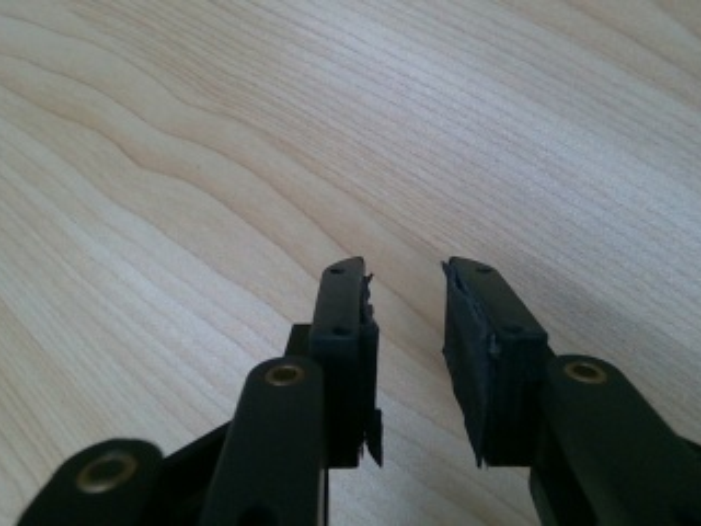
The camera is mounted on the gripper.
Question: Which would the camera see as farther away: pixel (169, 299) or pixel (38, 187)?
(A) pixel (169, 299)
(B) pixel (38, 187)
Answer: (B) pixel (38, 187)

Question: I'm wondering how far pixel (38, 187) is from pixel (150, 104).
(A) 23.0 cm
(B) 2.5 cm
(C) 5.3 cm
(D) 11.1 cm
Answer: (C) 5.3 cm

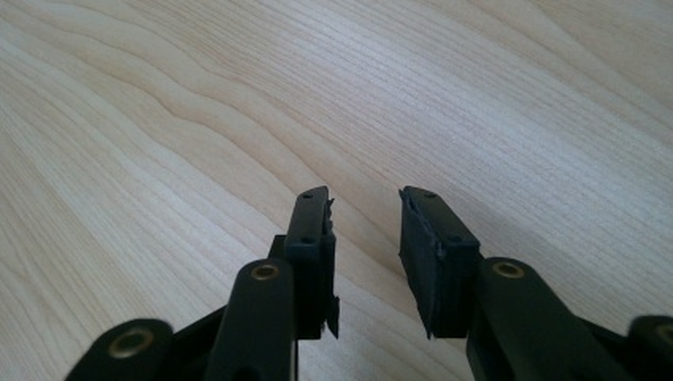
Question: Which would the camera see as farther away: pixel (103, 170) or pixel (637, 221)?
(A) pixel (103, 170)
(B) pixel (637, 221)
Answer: (A) pixel (103, 170)

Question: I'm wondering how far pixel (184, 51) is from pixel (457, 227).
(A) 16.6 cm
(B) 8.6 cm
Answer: (A) 16.6 cm

